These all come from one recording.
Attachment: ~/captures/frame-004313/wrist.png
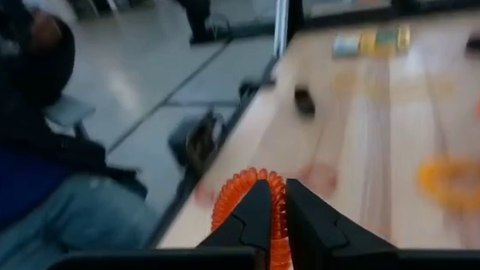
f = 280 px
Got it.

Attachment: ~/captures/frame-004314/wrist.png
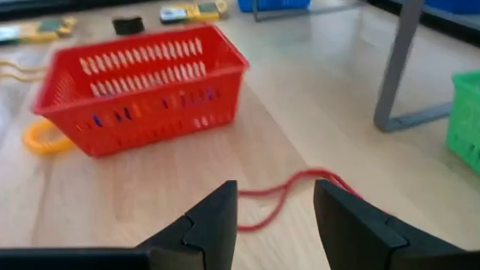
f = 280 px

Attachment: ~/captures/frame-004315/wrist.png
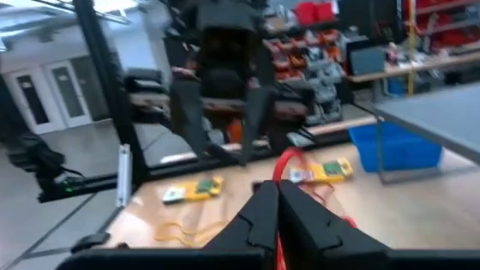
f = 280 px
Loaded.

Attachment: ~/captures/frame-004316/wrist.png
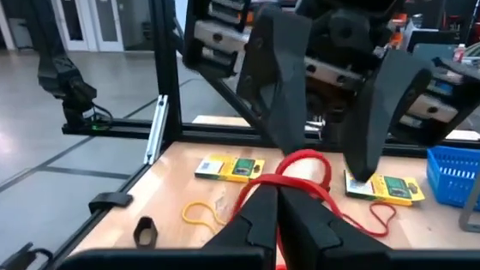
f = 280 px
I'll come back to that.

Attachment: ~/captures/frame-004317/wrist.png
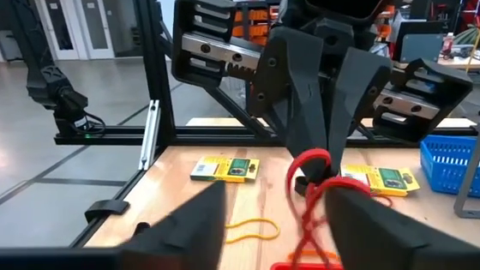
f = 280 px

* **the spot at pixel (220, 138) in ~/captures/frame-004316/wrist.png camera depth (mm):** 626
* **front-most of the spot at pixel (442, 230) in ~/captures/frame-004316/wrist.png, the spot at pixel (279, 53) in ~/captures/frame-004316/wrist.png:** spot at pixel (279, 53) in ~/captures/frame-004316/wrist.png
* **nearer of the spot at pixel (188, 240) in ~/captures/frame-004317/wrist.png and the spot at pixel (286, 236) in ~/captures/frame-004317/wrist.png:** spot at pixel (188, 240) in ~/captures/frame-004317/wrist.png
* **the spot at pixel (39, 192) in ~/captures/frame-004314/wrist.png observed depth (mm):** 206
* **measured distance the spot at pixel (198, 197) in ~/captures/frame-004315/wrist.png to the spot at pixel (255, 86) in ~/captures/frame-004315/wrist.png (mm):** 353
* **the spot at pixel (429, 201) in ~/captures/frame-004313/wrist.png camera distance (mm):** 211
